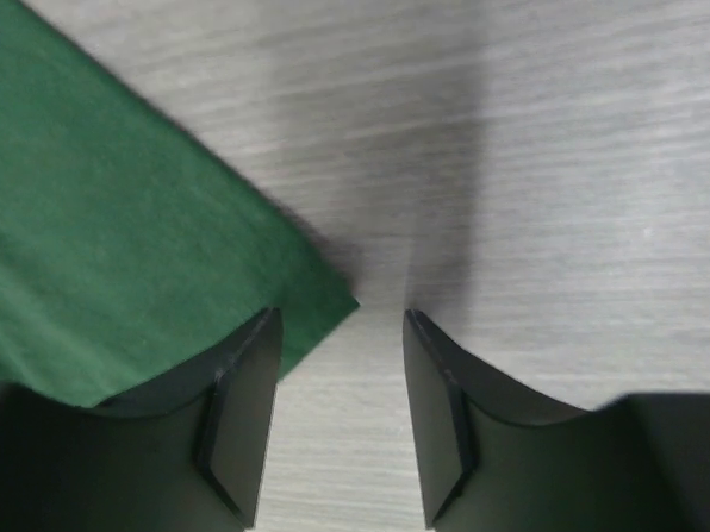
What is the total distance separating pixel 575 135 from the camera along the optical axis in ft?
0.387

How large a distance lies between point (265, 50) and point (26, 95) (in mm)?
81

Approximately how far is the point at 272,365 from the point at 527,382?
8.4cm

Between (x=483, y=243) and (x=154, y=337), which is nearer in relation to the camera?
(x=483, y=243)

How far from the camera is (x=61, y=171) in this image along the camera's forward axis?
152 mm

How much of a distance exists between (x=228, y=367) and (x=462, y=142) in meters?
0.082

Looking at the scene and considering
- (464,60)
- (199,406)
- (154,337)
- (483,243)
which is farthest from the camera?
(154,337)

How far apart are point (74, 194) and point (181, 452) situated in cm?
12.6

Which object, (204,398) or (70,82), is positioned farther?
(70,82)

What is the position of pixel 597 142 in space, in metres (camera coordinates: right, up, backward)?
(0.061, 0.031, -0.118)

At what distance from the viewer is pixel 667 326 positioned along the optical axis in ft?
0.446

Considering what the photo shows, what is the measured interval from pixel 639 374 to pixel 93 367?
0.204 meters

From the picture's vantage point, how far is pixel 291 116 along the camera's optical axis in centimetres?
13.0

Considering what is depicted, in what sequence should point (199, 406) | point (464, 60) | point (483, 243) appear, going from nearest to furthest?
1. point (199, 406)
2. point (464, 60)
3. point (483, 243)

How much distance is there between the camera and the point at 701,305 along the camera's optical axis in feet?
0.430

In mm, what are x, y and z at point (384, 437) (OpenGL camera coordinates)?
(11, -65, -178)

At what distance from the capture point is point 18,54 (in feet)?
0.448

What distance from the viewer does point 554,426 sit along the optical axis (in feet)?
0.146

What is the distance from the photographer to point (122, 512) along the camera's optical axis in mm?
54

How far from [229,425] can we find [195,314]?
3.53 inches

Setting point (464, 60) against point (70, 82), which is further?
point (70, 82)

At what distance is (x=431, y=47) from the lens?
115 mm

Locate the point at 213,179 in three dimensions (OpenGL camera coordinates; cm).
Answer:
(-4.4, 2.7, -14.3)
